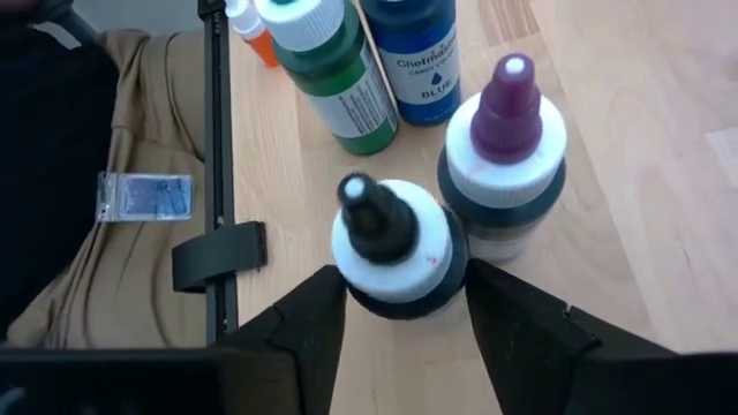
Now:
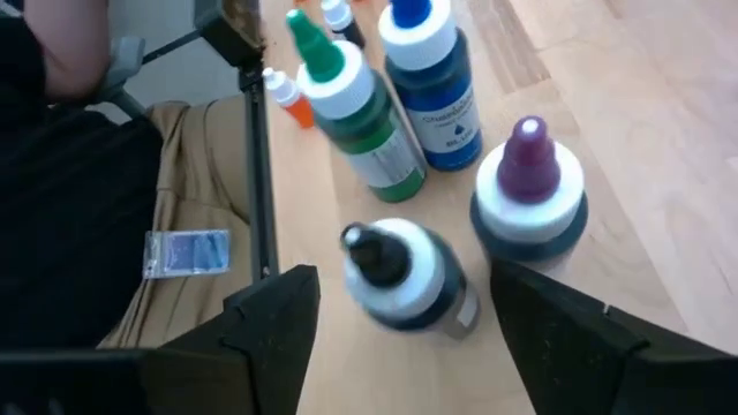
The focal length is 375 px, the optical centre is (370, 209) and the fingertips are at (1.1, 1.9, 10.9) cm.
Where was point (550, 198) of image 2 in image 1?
[527, 159]
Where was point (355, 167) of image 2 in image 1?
[320, 112]
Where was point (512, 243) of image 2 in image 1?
[480, 206]
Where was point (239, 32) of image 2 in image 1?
out of view
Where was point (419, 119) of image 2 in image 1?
[393, 62]
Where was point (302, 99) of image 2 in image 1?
[267, 33]
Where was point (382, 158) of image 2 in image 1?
[349, 104]
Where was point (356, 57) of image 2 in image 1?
out of view
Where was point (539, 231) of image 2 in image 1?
[510, 194]
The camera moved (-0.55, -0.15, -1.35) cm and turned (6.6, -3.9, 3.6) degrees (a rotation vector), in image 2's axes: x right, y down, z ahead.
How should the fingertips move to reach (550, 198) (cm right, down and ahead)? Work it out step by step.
Same point in image 1: (527, 159)
Lens distortion: small
With the camera's turn undone = (527, 159) rotated by (-6.6, 3.9, -3.6) degrees = (554, 191)
Disparity in y = 191 - 198 = -7 px, too small to triangulate
Depth by eye ~ 9.7 cm
Right of the camera = (x - centre x) * depth / focal length = (550 - 370) * 9.7 / 375 = 4.7 cm
Down from the camera = (y - centre y) * depth / focal length = (198 - 209) * 9.7 / 375 = -0.3 cm
From the fingertips = (right, down, depth) - fingertips = (4.7, -0.3, 9.7) - (1.1, 1.9, 10.9) = (3.6, -2.2, -1.2) cm
Between the fingers? no
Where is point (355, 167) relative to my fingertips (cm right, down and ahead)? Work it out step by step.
Same point in image 1: (320, 112)
Lens distortion: small
With the camera's turn undone = (320, 112) rotated by (-6.6, 3.9, -3.6) degrees = (342, 160)
Disparity in x = 342 - 355 = -13 px
Pixels from centre = 342 - 370 = -28 px
Depth = (focal length * move right - pixels from centre * move ahead) / disparity = (375 * (-0.55) - (-28) * (-1.35)) / (-13) = (-206.25 - 37.8) / (-13) = -244.05 / (-13) = 18.8 cm
Right of the camera = (x - centre x) * depth / focal length = (355 - 370) * 18.8 / 375 = -0.8 cm
Down from the camera = (y - centre y) * depth / focal length = (167 - 209) * 18.8 / 375 = -2.1 cm
From the fingertips = (right, down, depth) - fingertips = (-0.8, -2.1, 18.8) - (1.1, 1.9, 10.9) = (-1.9, -4.0, 7.9) cm
Between the fingers? no
